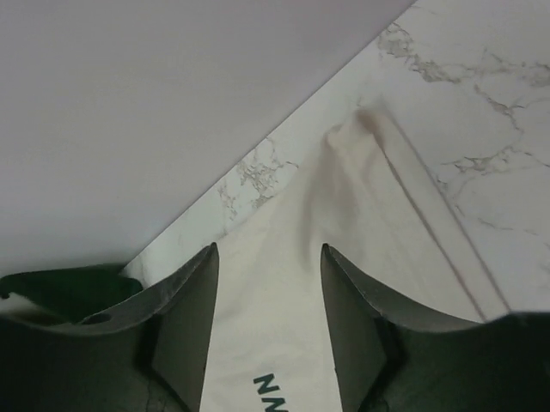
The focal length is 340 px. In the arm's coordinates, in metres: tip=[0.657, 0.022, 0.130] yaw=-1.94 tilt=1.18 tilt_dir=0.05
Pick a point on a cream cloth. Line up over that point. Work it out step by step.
Cream cloth: at (363, 196)
Going straight down, the gripper lands at: (383, 252)
Offset right in the image ≈ -0.011 m
Offset up in the image ≈ 0.040 m
Image right, in the arm's axes = (cos(yaw), sin(yaw)) = (cos(-1.94), sin(-1.94)) = (-0.361, -0.933)
Image up, in the arm's axes = (-sin(yaw), cos(yaw)) = (0.933, -0.361)
Move = offset right × image right + offset up × image up = -0.011 × (-0.361, -0.933) + 0.040 × (0.933, -0.361) = (0.041, -0.004) m
Target = tip + move = (0.657, 0.022) + (0.041, -0.004) = (0.698, 0.018) m
Distance to move = √(0.041² + (-0.004)²) = 0.041 m
Already lined up (within 0.02 m)? 0.041 ≥ 0.02, so no
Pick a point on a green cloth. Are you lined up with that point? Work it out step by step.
Green cloth: at (73, 293)
Going straight down, the gripper lands at: (383, 252)
Offset right in the image ≈ -0.419 m
Offset up in the image ≈ -0.053 m
Image right, in the arm's axes = (cos(yaw), sin(yaw)) = (cos(-1.94), sin(-1.94)) = (-0.361, -0.933)
Image up, in the arm's axes = (-sin(yaw), cos(yaw)) = (0.933, -0.361)
Move = offset right × image right + offset up × image up = -0.419 × (-0.361, -0.933) + (-0.053) × (0.933, -0.361) = (0.102, 0.410) m
Target = tip + move = (0.657, 0.022) + (0.102, 0.410) = (0.759, 0.432) m
Distance to move = √(0.102² + 0.410²) = 0.422 m
Lined up (within 0.02 m)? 0.422 ≥ 0.02, so no
